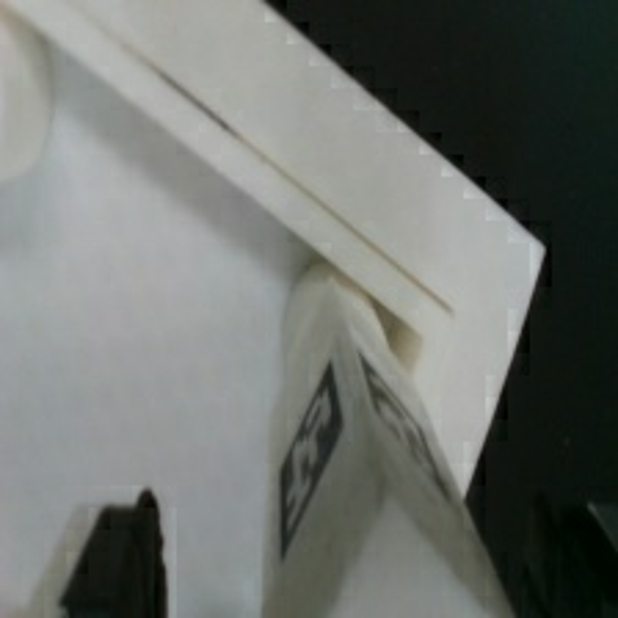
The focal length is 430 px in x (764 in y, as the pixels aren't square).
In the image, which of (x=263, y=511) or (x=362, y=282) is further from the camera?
(x=263, y=511)

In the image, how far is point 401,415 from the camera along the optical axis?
0.09 m

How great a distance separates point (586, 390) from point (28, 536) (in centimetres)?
21.2

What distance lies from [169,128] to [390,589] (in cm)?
8.8

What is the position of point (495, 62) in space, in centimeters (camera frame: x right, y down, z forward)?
(6.0, -4.5, 14.6)

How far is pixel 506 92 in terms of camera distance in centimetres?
14.7

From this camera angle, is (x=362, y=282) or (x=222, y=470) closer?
(x=362, y=282)

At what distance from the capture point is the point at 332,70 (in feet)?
0.38

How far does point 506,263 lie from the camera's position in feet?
0.42

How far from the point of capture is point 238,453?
161 millimetres

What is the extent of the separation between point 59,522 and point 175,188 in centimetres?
8.4

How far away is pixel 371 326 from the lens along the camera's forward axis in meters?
0.12

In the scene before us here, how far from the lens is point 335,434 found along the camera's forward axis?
0.09 m

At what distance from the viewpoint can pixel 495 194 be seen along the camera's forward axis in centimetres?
15.2

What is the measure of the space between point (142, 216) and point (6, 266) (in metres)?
0.05

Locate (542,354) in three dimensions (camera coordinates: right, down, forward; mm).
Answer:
(85, 11, 163)

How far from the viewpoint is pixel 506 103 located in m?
0.15

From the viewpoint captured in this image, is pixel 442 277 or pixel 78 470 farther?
pixel 78 470

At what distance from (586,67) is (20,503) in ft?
0.71

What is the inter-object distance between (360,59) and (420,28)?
0.81 inches

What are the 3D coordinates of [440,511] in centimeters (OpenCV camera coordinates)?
(2.2, 2.1, 7.7)
